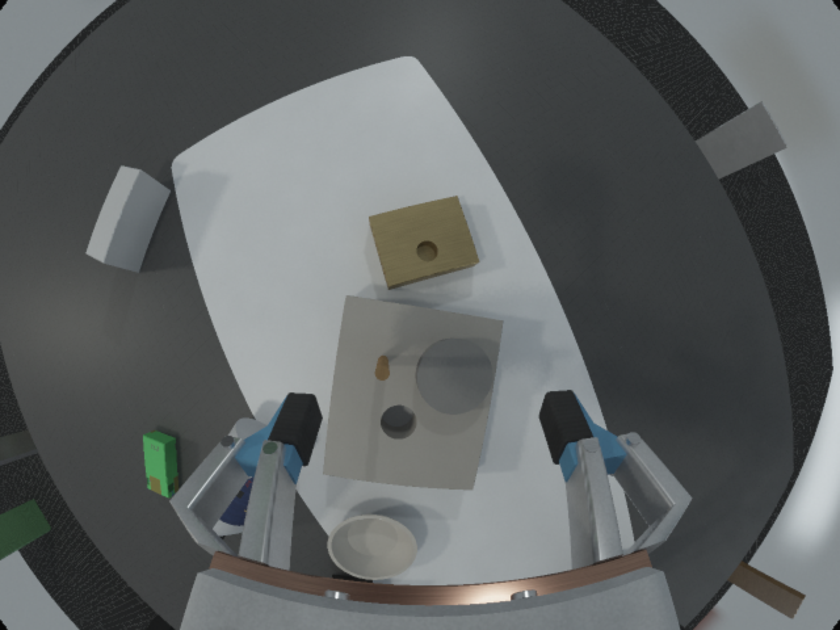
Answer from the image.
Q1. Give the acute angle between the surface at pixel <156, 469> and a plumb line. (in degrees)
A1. 90 degrees

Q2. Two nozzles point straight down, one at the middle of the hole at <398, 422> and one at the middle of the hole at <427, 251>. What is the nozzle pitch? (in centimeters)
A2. 11.6 cm

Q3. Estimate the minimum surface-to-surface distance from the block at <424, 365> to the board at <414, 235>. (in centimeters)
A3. 1.1 cm

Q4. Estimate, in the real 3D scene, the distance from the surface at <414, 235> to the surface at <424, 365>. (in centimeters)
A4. 9.0 cm

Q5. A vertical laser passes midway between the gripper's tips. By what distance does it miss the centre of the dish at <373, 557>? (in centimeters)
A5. 14.7 cm

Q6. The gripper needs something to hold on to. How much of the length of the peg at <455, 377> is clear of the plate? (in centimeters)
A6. 1.2 cm

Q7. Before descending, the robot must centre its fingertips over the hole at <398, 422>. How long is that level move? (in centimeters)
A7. 3.4 cm

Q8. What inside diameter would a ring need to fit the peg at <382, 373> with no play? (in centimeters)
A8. 0.7 cm

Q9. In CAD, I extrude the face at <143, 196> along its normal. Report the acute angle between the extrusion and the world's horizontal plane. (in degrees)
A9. 0 degrees

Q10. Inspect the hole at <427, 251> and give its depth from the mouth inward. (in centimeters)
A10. 1.3 cm

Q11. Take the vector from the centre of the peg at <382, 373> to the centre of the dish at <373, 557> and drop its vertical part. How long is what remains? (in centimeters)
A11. 15.2 cm

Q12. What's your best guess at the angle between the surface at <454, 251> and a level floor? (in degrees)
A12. 0 degrees

